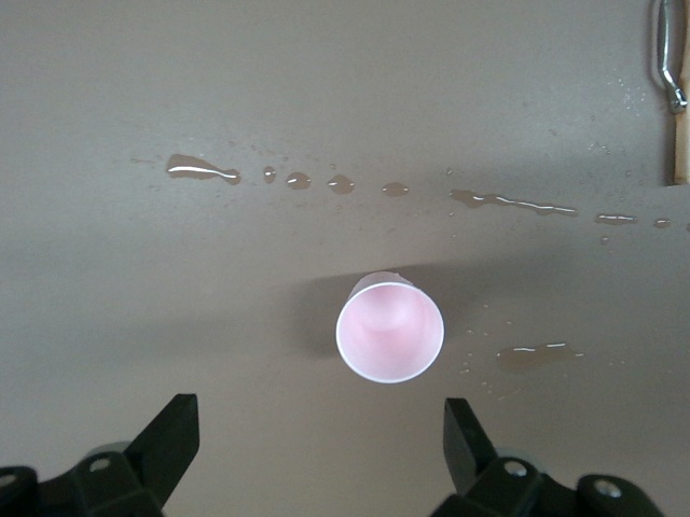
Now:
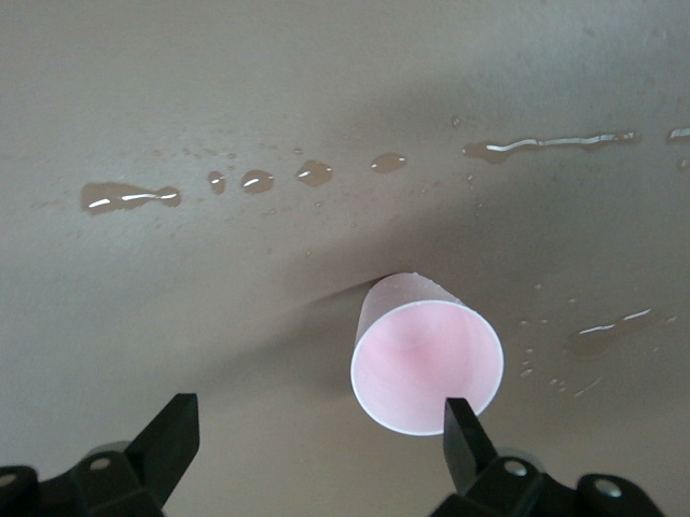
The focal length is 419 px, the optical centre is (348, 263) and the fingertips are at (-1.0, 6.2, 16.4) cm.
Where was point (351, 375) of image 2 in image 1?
[335, 330]
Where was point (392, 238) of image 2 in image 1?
[386, 245]
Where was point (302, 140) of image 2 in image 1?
[338, 159]
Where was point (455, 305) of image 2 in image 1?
[422, 294]
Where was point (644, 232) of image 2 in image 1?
[570, 282]
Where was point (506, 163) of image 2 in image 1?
[479, 209]
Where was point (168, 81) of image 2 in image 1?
[254, 96]
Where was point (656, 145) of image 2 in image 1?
[587, 222]
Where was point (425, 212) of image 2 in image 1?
[414, 231]
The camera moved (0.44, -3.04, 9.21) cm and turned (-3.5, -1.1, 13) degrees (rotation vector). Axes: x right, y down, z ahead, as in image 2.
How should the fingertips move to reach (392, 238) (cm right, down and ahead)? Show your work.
Same point in image 1: (386, 245)
Lens distortion: small
With the camera's turn undone = (386, 245) rotated by (3.5, 1.1, -13) degrees = (386, 210)
Disparity in y = 210 - 238 = -28 px
Pixels from centre = 210 - 263 = -53 px
Depth = (focal length * move down - pixels from centre * move ahead) / disparity = (419 * (-3.04) - (-53) * 9.21) / (-28) = (-1273.76 - (-488.13)) / (-28) = -785.63 / (-28) = 28.1 cm
Right of the camera = (x - centre x) * depth / focal length = (392 - 348) * 28.1 / 419 = 3.0 cm
Down from the camera = (y - centre y) * depth / focal length = (238 - 263) * 28.1 / 419 = -1.7 cm
Offset = (right, down, depth) - fingertips = (3.0, -1.7, 28.1) - (-1.0, 6.2, 16.4) = (4.0, -7.9, 11.7) cm
If I closed now, would that point be between the fingertips? no
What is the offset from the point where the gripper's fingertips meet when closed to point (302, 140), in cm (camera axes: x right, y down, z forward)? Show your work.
Same point in image 1: (338, 159)
Lens distortion: small
With the camera's turn undone = (338, 159) rotated by (3.5, 1.1, -13) degrees = (319, 136)
Disparity in x = 319 - 302 = 17 px
Pixels from centre = 319 - 348 = -29 px
Depth = (focal length * move right - pixels from centre * move ahead) / disparity = (419 * 0.44 - (-29) * 9.21) / 17 = (184.36 - (-267.09)) / 17 = 451.45 / 17 = 26.6 cm
Right of the camera = (x - centre x) * depth / focal length = (302 - 348) * 26.6 / 419 = -2.9 cm
Down from the camera = (y - centre y) * depth / focal length = (140 - 263) * 26.6 / 419 = -7.8 cm
Offset = (right, down, depth) - fingertips = (-2.9, -7.8, 26.6) - (-1.0, 6.2, 16.4) = (-1.9, -14.0, 10.2) cm
If I closed now, would that point be between the fingertips? no
